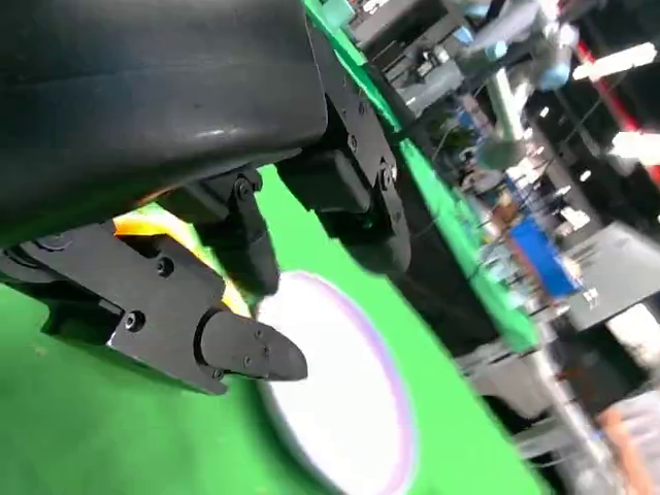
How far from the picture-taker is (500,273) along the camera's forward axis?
3.704 ft

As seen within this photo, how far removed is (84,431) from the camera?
180mm

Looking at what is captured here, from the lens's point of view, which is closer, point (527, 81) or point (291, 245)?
point (291, 245)

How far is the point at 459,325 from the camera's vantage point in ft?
3.790

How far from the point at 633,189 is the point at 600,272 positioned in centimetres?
447.2

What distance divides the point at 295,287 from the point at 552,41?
1.719 meters

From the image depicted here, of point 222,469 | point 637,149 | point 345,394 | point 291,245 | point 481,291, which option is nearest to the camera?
point 222,469

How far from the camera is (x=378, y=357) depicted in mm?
431

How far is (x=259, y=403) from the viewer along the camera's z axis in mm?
276

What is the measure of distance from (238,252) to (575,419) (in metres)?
1.456

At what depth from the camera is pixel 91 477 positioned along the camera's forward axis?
0.171m

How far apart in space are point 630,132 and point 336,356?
5765mm

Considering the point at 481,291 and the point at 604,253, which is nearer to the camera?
the point at 481,291

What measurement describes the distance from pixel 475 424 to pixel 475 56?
4.679 ft

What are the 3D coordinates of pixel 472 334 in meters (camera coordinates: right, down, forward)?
(0.391, 0.245, 1.157)

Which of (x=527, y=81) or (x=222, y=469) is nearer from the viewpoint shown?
(x=222, y=469)

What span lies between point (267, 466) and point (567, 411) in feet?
4.219

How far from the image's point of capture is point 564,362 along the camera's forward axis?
1376mm

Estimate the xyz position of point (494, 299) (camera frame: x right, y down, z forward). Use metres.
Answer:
(0.428, 0.137, 1.092)

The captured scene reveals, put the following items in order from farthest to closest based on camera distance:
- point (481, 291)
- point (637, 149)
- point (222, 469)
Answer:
point (637, 149) → point (481, 291) → point (222, 469)

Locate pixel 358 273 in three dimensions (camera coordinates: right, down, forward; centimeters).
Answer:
(3.2, 3.5, 57.6)

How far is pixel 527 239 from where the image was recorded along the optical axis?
1171 millimetres

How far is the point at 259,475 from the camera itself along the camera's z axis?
24.1cm
